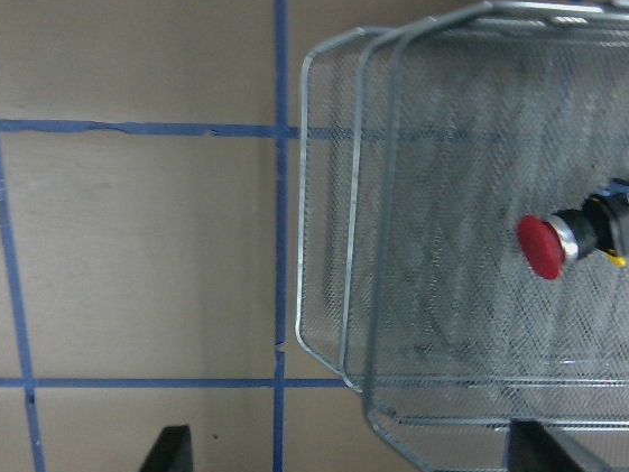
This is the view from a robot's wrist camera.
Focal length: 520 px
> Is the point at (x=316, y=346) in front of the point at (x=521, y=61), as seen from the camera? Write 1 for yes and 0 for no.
0
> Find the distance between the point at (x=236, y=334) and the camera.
19 in, roughly.
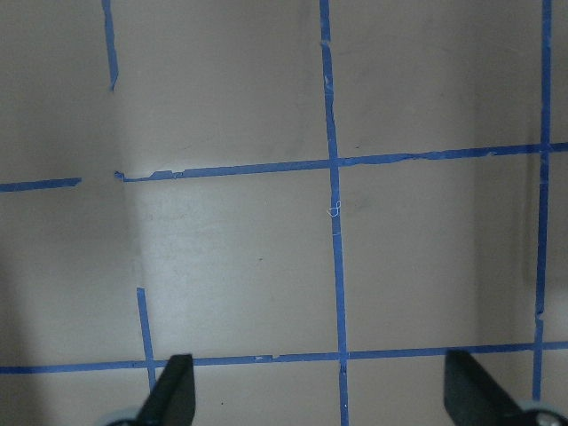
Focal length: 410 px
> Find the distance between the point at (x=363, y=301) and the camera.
20 in, roughly.
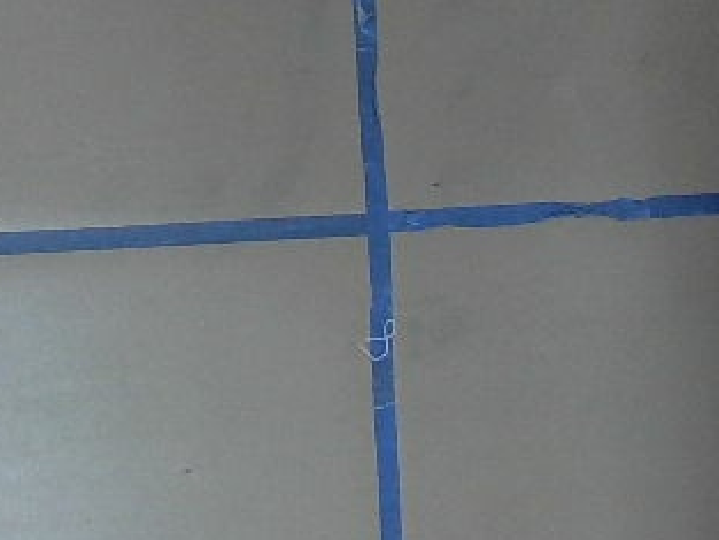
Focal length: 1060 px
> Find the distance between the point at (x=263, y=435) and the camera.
19 in, roughly.
